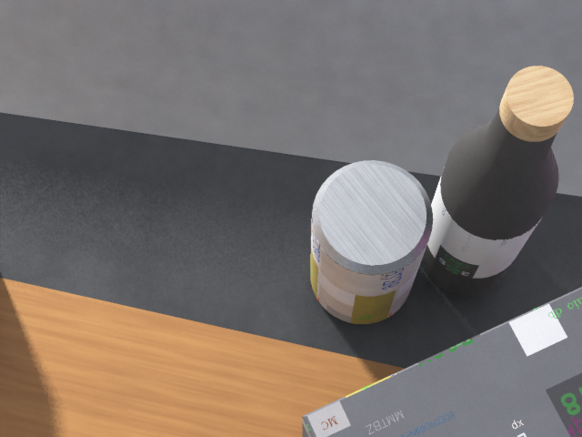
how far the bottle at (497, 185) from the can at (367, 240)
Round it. 8 cm
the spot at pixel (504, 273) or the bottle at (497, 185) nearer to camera The bottle at (497, 185)
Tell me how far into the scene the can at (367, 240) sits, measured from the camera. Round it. 56 cm
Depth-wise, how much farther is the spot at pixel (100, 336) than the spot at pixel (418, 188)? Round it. 10 cm
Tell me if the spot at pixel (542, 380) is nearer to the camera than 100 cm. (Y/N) Y
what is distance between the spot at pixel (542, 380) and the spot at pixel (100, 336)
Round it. 32 cm
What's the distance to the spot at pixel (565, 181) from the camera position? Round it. 125 cm
